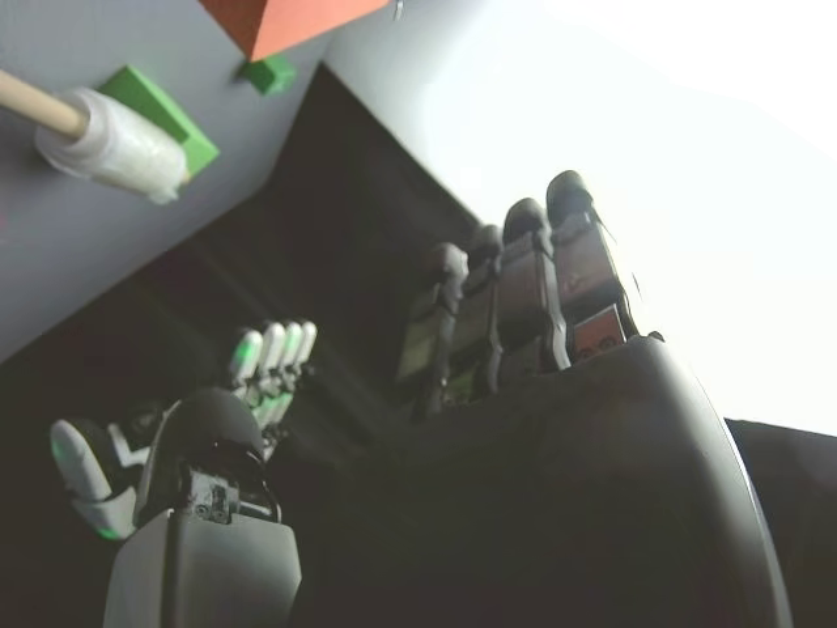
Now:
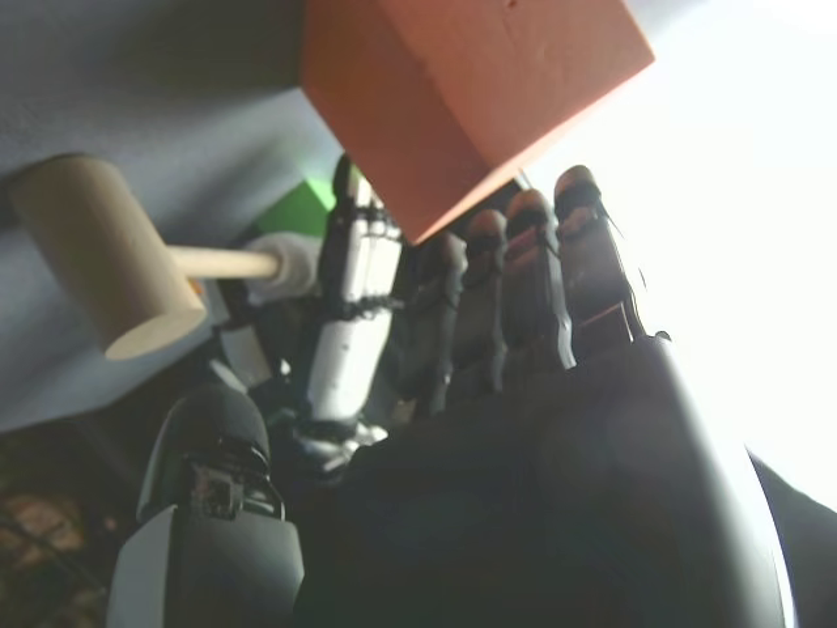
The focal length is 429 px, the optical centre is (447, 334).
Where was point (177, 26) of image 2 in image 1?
out of view
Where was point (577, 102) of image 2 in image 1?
out of view
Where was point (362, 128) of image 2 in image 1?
out of view
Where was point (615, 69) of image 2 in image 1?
out of view
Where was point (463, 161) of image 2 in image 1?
out of view
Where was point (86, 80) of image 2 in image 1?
out of view
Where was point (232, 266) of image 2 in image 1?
[8, 86]
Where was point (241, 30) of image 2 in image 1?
out of view
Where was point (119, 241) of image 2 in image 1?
out of view
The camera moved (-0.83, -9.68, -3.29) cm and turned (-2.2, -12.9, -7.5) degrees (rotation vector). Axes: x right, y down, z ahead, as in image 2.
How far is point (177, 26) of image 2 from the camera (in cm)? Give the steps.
In image 1: out of view, so can't triangulate
Depth by eye ~ 14.8 cm
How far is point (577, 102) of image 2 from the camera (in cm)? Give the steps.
In image 1: out of view, so can't triangulate
Depth by eye ~ 16.6 cm
